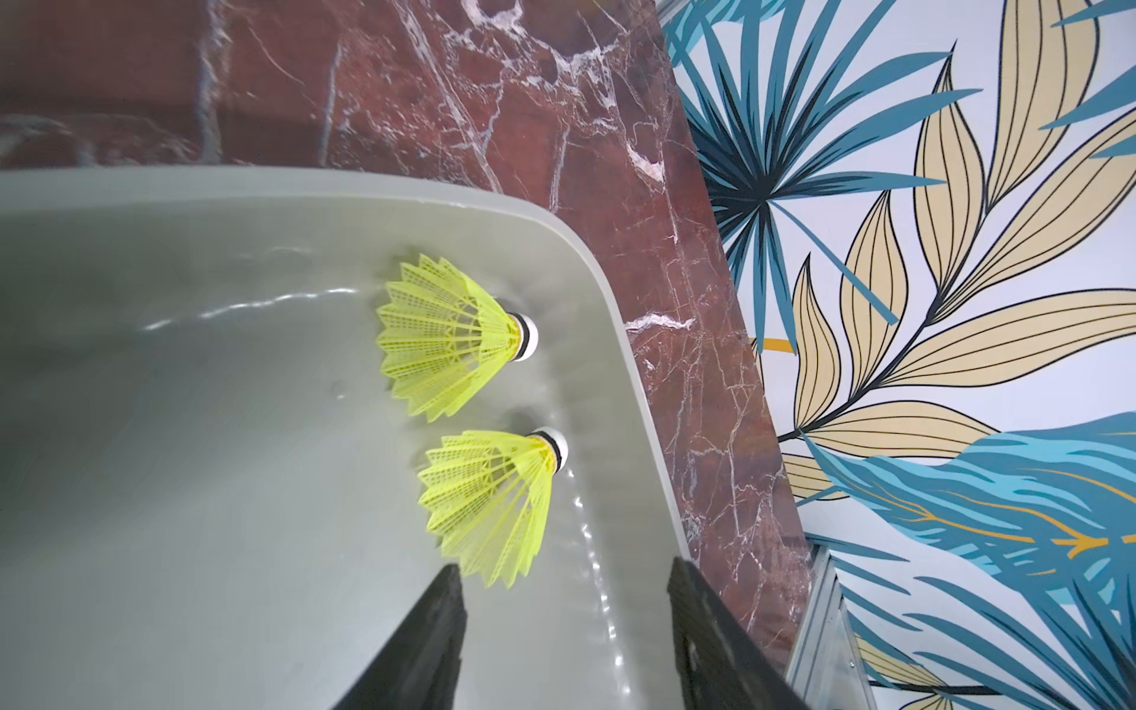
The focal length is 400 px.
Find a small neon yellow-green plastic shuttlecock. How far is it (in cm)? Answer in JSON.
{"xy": [487, 479], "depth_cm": 21.1}
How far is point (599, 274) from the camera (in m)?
0.213
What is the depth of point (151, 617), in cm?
12.4
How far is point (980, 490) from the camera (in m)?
0.437
